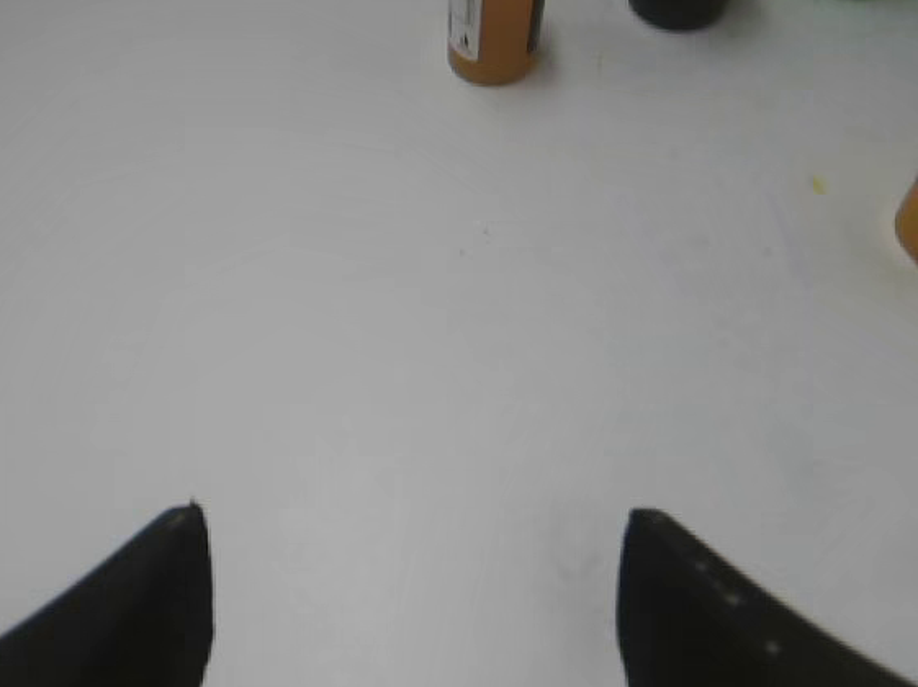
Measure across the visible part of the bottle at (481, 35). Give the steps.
True size ≈ 4.7 cm
Endpoints: (449, 35), (539, 35)
Size in pixels = 539 − 449 = 90 px
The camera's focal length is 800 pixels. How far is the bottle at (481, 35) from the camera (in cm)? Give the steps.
Distance = focal length × true size ÷ size in pixels = 800 × 4.7 ÷ 90 = 41.8 cm
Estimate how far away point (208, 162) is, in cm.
41.8
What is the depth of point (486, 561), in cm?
31.0
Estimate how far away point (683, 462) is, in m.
0.327
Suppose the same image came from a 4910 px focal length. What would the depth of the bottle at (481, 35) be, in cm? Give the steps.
Distance = focal length × true size ÷ size in pixels = 4910 × 4.7 ÷ 90 = 256.4 cm
